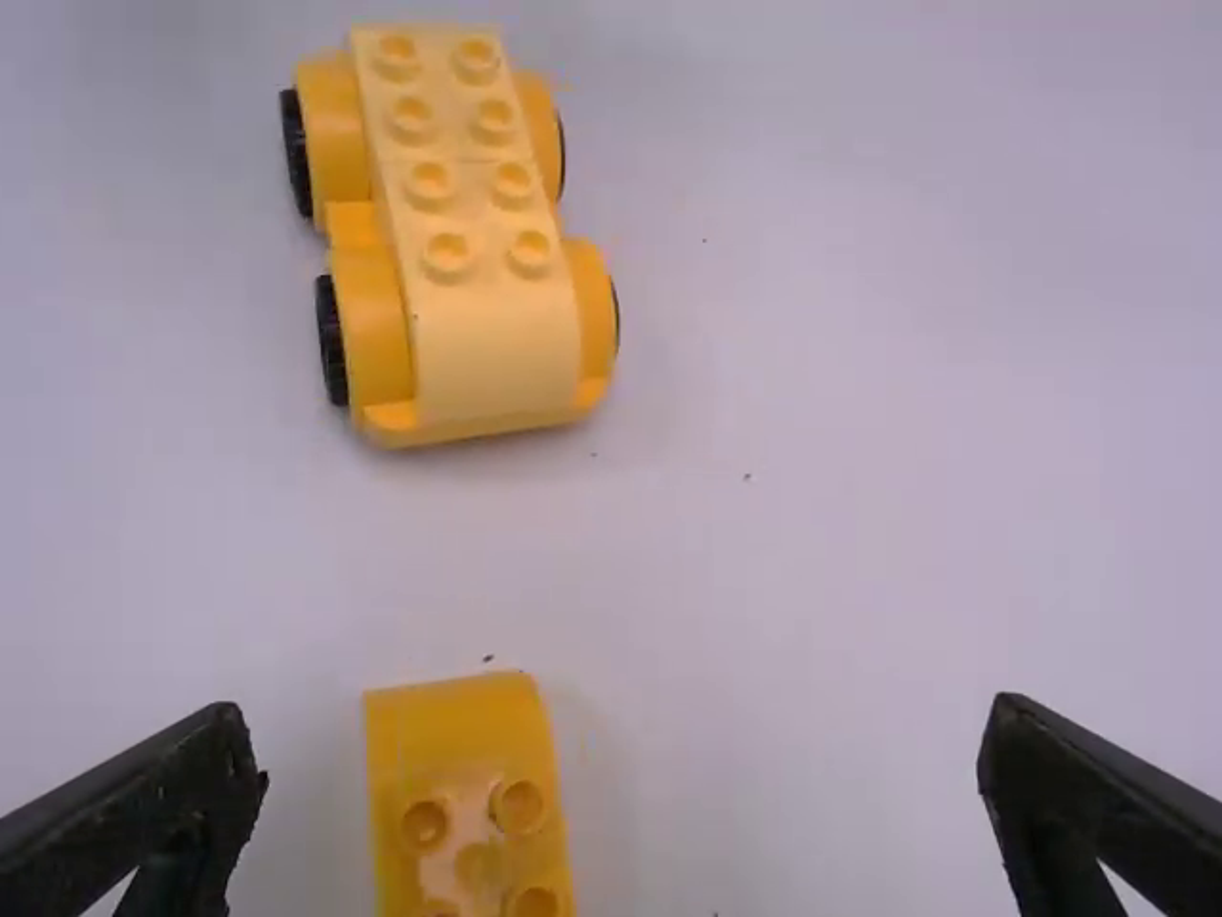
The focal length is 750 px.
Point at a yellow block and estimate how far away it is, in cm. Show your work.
Pixel: (464, 784)
Edge pixels: (371, 808), (558, 792)
Span in pixels = √((558 − 371)² + (808 − 792)²) = 188 px
Physical span ≈ 3.0 cm
Distance = focal length × physical span / span in pixels = 750 × 3.0 / 188 = 12.0 cm
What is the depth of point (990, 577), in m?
0.20
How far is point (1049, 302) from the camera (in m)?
0.25
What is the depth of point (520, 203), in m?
0.15
